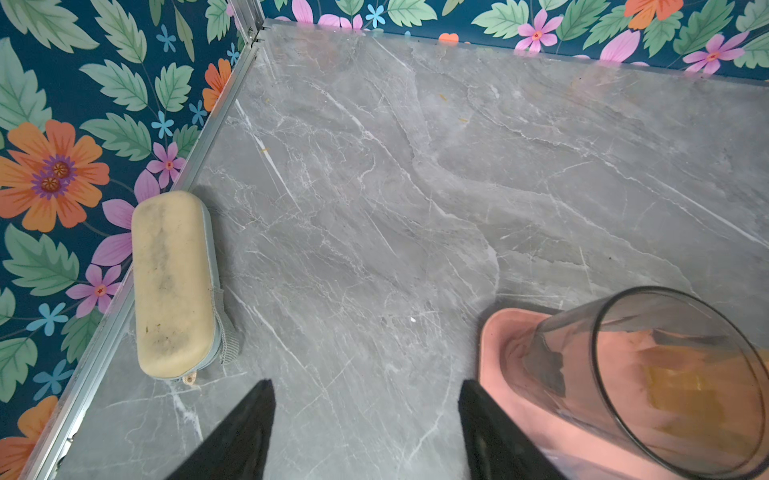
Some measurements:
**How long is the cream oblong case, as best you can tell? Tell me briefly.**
About 0.174 metres, I think.

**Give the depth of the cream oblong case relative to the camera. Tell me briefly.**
That's 0.241 metres.

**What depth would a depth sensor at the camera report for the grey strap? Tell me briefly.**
0.259 metres from the camera.

